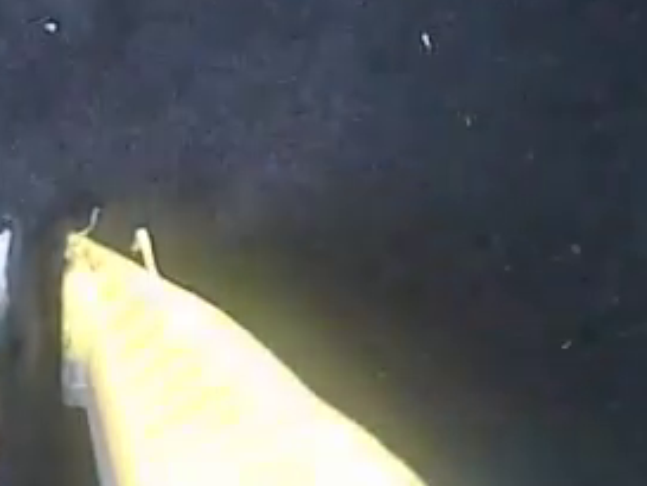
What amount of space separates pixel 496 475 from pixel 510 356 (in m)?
0.01

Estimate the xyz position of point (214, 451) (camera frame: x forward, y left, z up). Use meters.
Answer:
(0.098, 0.010, -0.018)

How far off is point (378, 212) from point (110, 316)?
0.04 metres

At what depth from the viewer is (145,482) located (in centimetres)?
9.5

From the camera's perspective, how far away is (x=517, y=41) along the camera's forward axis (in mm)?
151

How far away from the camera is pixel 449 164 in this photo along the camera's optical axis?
5.91 inches

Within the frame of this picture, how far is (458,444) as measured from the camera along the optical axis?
0.497 ft

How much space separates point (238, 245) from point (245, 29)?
0.095 feet

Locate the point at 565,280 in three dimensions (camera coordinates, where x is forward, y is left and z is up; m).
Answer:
(0.154, -0.032, -0.005)

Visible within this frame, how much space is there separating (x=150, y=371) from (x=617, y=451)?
73 mm

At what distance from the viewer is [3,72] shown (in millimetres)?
137

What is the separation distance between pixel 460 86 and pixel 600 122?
0.064ft

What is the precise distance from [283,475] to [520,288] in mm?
66

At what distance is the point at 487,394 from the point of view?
152 mm

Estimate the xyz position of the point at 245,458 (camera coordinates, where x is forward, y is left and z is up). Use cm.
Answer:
(9.7, 0.7, -1.9)

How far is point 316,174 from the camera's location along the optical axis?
146 millimetres

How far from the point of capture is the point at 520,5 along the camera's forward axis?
0.15 meters

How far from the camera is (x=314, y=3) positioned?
146 mm
